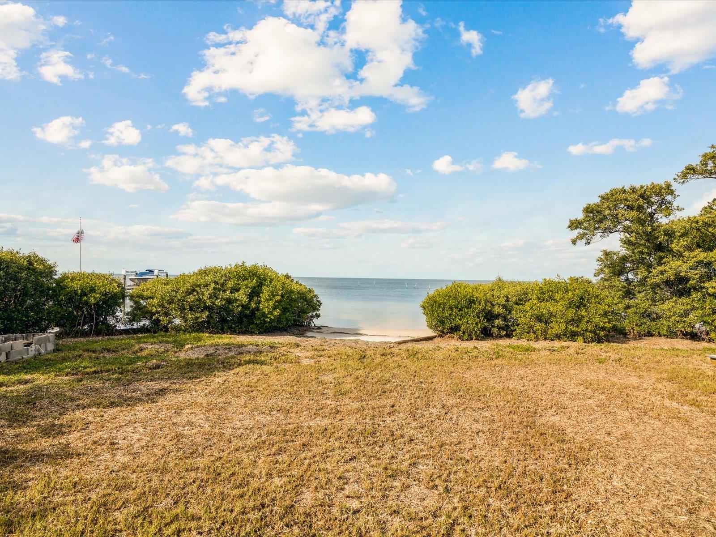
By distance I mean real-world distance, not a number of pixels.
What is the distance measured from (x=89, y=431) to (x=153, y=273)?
16.1 metres

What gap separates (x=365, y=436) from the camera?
5.38 m

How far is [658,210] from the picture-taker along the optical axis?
15.3m

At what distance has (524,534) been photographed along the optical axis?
11.3 ft

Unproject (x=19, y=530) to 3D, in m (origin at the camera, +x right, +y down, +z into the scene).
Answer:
(-3.01, 2.33, 3.33)

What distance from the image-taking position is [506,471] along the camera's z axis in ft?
14.7

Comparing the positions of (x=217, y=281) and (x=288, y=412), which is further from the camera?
(x=217, y=281)

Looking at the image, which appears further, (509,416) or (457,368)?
(457,368)

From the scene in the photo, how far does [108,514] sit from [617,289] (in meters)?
17.9

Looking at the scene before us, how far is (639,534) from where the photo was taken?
3.49 meters

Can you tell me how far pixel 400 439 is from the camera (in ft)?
17.4

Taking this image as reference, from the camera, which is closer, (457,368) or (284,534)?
(284,534)

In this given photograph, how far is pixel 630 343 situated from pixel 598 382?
6306 millimetres

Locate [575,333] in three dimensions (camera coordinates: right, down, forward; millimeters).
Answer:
(7718, 2313, 13336)

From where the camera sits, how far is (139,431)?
5445mm

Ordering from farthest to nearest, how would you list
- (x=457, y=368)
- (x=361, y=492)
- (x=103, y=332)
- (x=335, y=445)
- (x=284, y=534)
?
1. (x=103, y=332)
2. (x=457, y=368)
3. (x=335, y=445)
4. (x=361, y=492)
5. (x=284, y=534)

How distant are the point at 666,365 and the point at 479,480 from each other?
28.5 ft

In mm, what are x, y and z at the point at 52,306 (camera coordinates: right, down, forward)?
(-10246, 1269, 12594)

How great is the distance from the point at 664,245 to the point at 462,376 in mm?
12133

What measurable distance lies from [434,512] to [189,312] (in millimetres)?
12396

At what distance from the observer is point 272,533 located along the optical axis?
11.1 ft

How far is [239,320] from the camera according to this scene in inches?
576

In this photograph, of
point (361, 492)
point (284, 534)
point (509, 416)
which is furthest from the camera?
point (509, 416)
